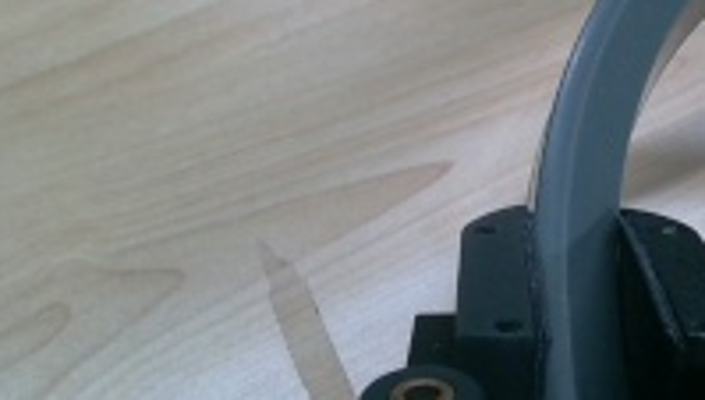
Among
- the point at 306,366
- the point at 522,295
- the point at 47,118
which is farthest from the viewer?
the point at 47,118

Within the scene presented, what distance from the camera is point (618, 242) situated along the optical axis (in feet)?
0.30

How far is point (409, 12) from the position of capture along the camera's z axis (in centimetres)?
22.9

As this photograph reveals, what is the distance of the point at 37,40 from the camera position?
0.22 m

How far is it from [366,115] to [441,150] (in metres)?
0.02

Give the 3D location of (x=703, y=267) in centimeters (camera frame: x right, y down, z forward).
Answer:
(3.9, 0.7, 8.0)

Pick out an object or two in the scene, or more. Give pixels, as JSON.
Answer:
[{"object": "band", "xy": [589, 182]}]

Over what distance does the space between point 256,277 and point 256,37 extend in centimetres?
7.1

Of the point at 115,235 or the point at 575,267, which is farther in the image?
the point at 115,235

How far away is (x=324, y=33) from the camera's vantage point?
0.23m

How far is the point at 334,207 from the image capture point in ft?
0.66

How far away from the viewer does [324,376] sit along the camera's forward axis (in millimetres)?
183

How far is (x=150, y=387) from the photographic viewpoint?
182 millimetres

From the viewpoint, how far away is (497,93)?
0.22 m

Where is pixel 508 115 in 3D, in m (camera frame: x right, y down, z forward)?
(0.044, -0.024, 0.214)

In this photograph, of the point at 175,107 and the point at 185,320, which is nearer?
the point at 185,320

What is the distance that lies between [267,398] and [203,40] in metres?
0.10

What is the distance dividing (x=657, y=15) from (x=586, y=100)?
0.066 feet
